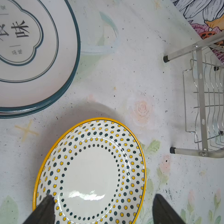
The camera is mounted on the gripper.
(1) The dotted plate at (92, 174) — left of the gripper or not? Return a boolean.
Solution: true
(2) how far forward along the tool axis is the dotted plate at (92, 174) relative to the finger tips
Solution: 14.6 cm
